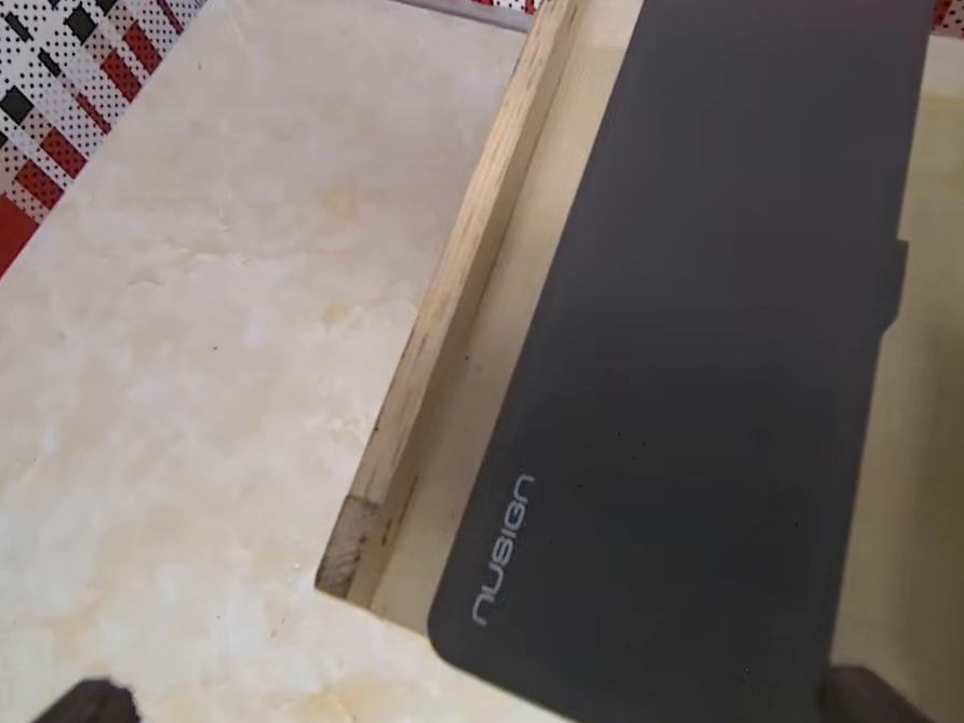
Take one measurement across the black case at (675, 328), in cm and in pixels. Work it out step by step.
Physical size ≈ 6.8 cm
Edge pixels: (538, 303), (874, 366)
Size in pixels = √((874 - 538)² + (366 - 303)²) = 342 px
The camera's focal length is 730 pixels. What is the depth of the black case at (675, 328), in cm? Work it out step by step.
Distance from the camera = focal length · physical size / size in pixels = 730 · 6.8 / 342 = 14.5 cm
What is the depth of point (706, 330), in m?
0.153
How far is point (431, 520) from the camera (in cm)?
17.2
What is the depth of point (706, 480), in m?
0.140
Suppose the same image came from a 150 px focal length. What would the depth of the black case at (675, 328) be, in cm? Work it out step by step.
Distance from the camera = focal length · physical size / size in pixels = 150 · 6.8 / 342 = 3.0 cm
